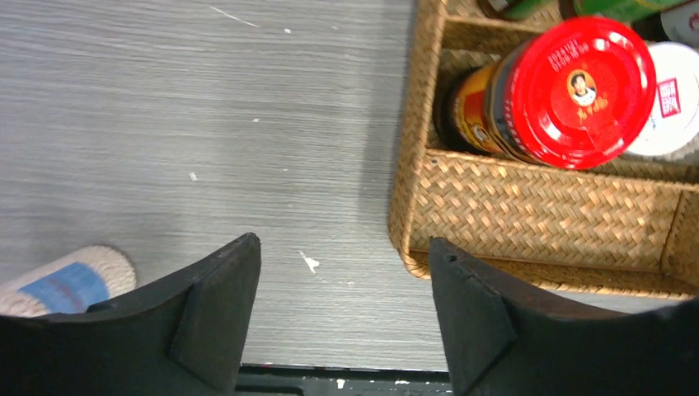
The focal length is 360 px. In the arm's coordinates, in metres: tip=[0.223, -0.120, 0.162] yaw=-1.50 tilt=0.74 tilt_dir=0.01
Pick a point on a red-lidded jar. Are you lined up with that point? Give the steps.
Red-lidded jar: pixel (581, 77)
Spot straight below the gripper: (335, 197)
Offset right in the picture: about 0.104 m
Offset up in the picture: about 0.071 m
Picture right, in the arm's axes = (cos(yaw), sin(yaw)) = (cos(-1.50), sin(-1.50)) = (0.071, -0.997)
Picture up, in the arm's axes = (-sin(yaw), cos(yaw)) = (0.997, 0.071)
Move = offset right * picture right + offset up * picture up = 0.104 * (0.071, -0.997) + 0.071 * (0.997, 0.071) = (0.078, -0.099) m
New position = tip + move = (0.223, -0.120) + (0.078, -0.099) = (0.301, -0.219) m
Distance to move = sqrt(0.078^2 + (-0.099)^2) = 0.126 m
Lined up (within 0.02 m)? 0.126 >= 0.02, so no
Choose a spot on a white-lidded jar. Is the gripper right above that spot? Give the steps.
White-lidded jar: pixel (666, 142)
Spot straight below the gripper: (335, 197)
Offset right in the picture: about 0.187 m
Offset up in the picture: about 0.045 m
Picture right, in the arm's axes = (cos(yaw), sin(yaw)) = (cos(-1.50), sin(-1.50)) = (0.071, -0.997)
Picture up, in the arm's axes = (-sin(yaw), cos(yaw)) = (0.997, 0.071)
Move = offset right * picture right + offset up * picture up = 0.187 * (0.071, -0.997) + 0.045 * (0.997, 0.071) = (0.058, -0.183) m
New position = tip + move = (0.223, -0.120) + (0.058, -0.183) = (0.281, -0.303) m
Distance to move = sqrt(0.058^2 + (-0.183)^2) = 0.192 m
Lined up (within 0.02 m)? 0.192 >= 0.02, so no
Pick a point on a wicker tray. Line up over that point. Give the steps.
Wicker tray: pixel (593, 230)
Spot straight below the gripper: (335, 197)
Offset right in the picture: about 0.227 m
Offset up in the picture: about -0.029 m
Picture right, in the arm's axes = (cos(yaw), sin(yaw)) = (cos(-1.50), sin(-1.50)) = (0.071, -0.997)
Picture up, in the arm's axes = (-sin(yaw), cos(yaw)) = (0.997, 0.071)
Move = offset right * picture right + offset up * picture up = 0.227 * (0.071, -0.997) + (-0.029) * (0.997, 0.071) = (-0.013, -0.228) m
New position = tip + move = (0.223, -0.120) + (-0.013, -0.228) = (0.210, -0.348) m
Distance to move = sqrt((-0.013)^2 + (-0.228)^2) = 0.228 m
Lined up before moving (within 0.02 m)? 0.228 >= 0.02, so no
